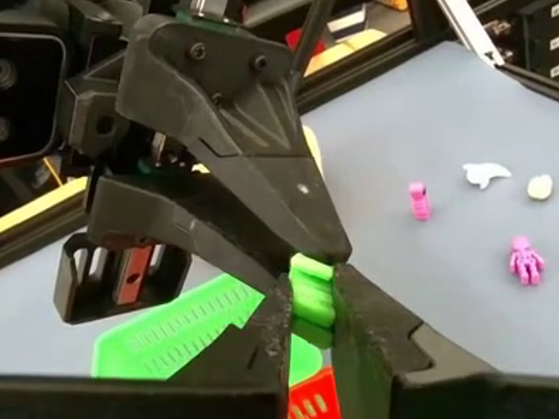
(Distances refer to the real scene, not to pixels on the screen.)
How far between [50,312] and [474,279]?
1.385 feet

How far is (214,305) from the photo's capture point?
348 millimetres

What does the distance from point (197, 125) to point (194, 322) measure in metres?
0.252

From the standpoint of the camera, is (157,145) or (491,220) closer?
(157,145)

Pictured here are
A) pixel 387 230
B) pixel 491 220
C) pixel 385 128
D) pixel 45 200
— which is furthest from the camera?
pixel 45 200

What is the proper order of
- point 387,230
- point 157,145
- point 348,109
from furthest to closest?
1. point 348,109
2. point 387,230
3. point 157,145

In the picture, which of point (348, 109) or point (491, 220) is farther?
point (348, 109)

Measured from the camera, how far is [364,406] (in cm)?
6.8

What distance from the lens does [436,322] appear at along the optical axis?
0.313 meters

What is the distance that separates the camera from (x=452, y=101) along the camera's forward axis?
505 mm

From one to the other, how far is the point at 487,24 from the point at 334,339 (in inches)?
26.04

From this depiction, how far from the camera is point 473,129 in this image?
1.489ft

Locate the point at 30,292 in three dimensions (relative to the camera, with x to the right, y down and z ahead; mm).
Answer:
(-300, 100, 529)

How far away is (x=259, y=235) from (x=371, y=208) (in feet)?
0.980

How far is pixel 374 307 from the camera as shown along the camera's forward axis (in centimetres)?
8.2

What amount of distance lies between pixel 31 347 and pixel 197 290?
0.234m

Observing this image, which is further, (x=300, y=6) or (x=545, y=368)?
(x=300, y=6)

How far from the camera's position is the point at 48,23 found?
13.5cm

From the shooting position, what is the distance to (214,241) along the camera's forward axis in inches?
5.25

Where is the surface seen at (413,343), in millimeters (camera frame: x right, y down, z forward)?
(20, 20, 69)

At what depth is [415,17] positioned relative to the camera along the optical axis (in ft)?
1.964

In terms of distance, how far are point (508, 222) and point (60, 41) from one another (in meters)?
0.328

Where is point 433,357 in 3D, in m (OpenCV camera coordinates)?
(0.021, 0.021, 0.065)
